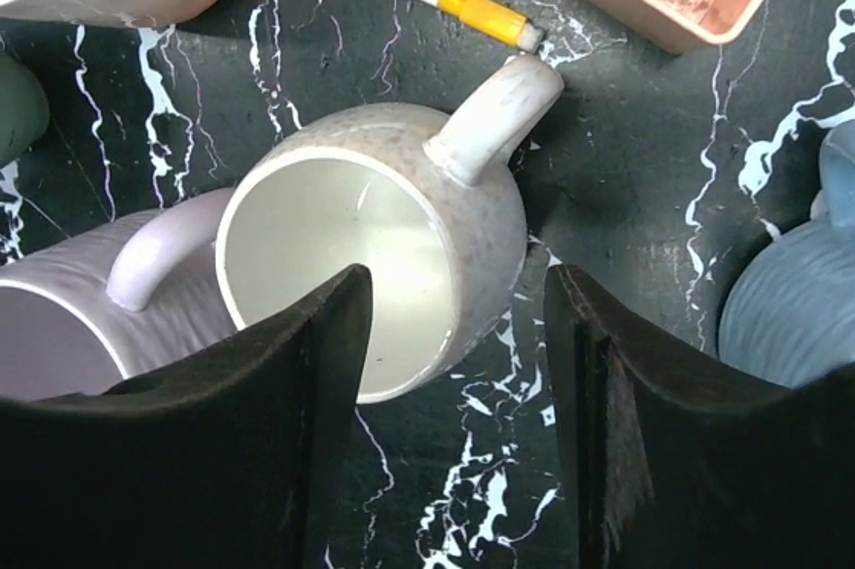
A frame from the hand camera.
Q: What distance lies between the lilac cup @ (x=92, y=309) and the tips of the gripper? Use a full sentence.
A: From the end effector fingertips to the lilac cup @ (x=92, y=309) it is 13 cm.
